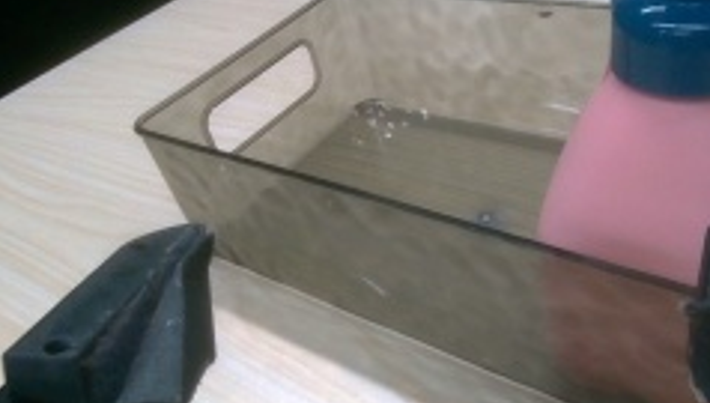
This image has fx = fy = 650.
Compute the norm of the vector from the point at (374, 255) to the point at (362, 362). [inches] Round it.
About 2 in
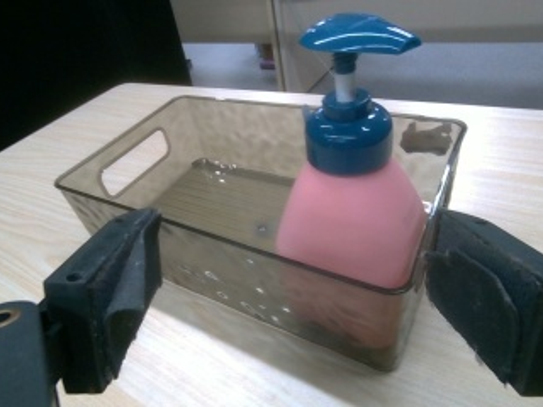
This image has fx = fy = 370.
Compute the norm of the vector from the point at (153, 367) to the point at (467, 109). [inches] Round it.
About 16 in
